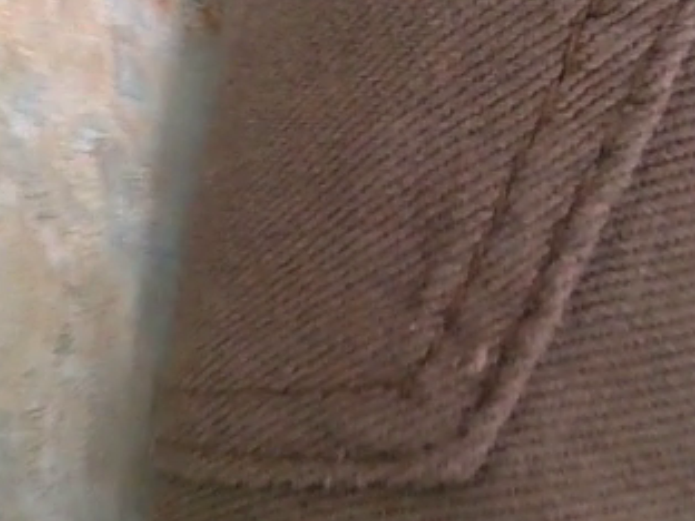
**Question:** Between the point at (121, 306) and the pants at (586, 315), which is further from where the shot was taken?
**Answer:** point at (121, 306)

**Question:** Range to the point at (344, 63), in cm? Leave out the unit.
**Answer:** 9.0

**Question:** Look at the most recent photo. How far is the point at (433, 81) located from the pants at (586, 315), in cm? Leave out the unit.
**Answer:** 2.6

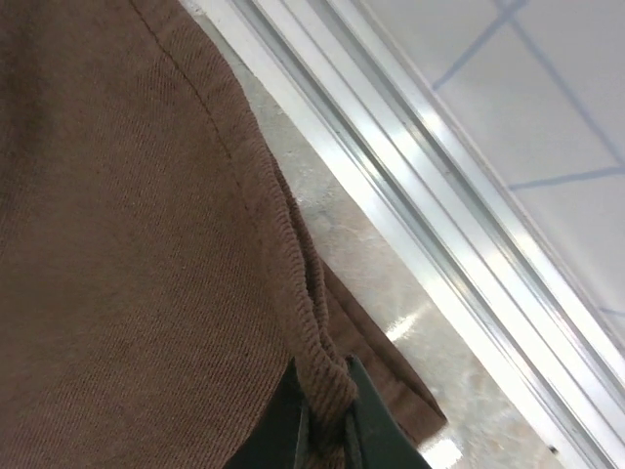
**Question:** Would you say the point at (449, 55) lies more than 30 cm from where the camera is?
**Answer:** no

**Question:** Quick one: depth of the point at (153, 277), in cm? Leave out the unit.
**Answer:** 11.7

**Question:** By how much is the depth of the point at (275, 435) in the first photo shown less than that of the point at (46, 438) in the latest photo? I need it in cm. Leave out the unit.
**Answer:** 2.2

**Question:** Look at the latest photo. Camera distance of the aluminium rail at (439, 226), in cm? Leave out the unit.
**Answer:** 15.6

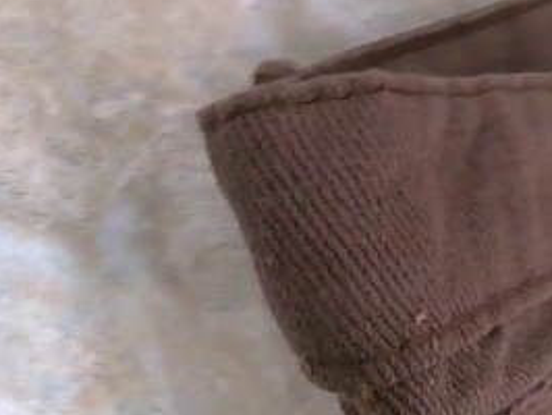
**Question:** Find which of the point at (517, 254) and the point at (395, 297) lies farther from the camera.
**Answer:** point at (517, 254)

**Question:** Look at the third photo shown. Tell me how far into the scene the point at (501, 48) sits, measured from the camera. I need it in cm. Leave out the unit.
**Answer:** 18.2

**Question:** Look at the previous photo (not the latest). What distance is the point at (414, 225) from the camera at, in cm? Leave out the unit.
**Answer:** 15.5

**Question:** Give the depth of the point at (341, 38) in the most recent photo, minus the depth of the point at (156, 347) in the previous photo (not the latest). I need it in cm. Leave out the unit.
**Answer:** 6.0

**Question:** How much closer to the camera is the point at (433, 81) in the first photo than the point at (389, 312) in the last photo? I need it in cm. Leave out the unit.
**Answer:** 3.0

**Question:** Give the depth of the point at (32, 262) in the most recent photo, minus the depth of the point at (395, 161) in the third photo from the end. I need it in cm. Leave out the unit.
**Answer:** 7.8

